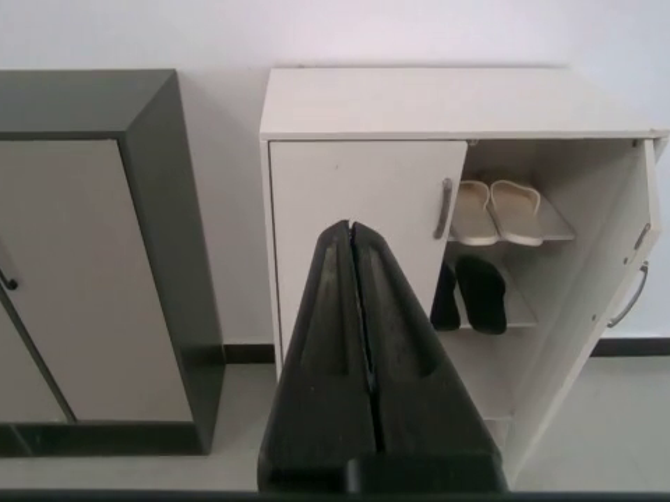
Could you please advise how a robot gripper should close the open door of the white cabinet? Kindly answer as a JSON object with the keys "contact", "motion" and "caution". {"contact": "the outer face of the open door, near its free edge", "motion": "push gently so the door swings around its hinges until it is shut", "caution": "make sure nothing sticks out of the cabinet and keep the gripper clear of the closing gap"}
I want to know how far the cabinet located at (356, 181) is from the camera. Around 60.9 centimeters
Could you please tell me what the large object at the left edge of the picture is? It is a cabinet with a dark grey body and lighter grey doors.
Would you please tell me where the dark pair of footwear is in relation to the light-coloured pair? The dark pair is on the shelf below the light-coloured pair, inside the white cabinet.
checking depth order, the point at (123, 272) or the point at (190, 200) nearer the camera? The point at (123, 272)
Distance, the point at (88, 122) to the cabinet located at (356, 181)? Around 34.5 centimeters
